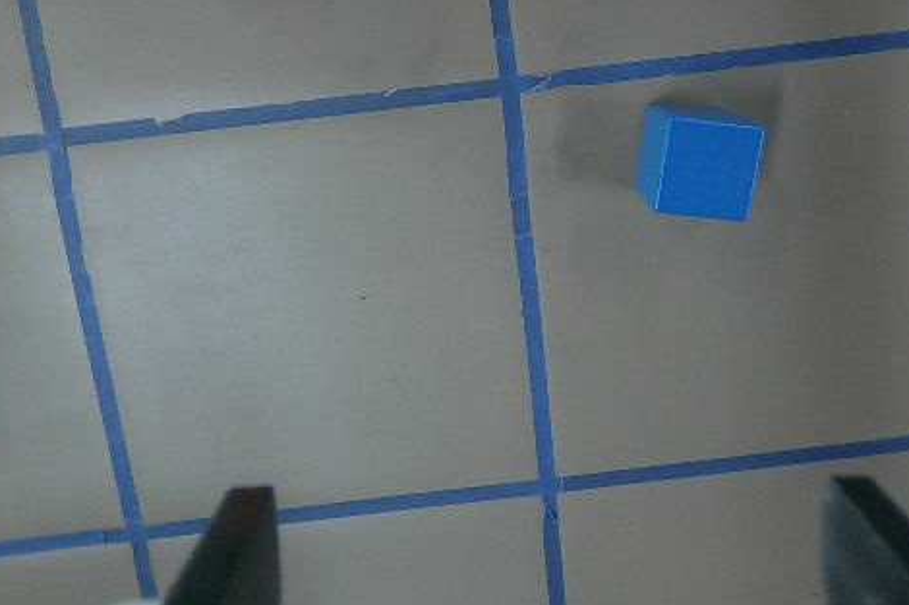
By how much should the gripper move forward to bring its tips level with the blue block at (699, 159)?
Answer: About 0.294 metres.
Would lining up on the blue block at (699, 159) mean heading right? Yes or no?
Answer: yes
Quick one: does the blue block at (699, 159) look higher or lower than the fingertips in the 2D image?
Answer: Higher.
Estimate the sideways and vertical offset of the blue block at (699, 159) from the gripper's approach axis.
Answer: 0.097 metres to the right and 0.035 metres up.
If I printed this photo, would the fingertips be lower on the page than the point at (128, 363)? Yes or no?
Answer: Yes.
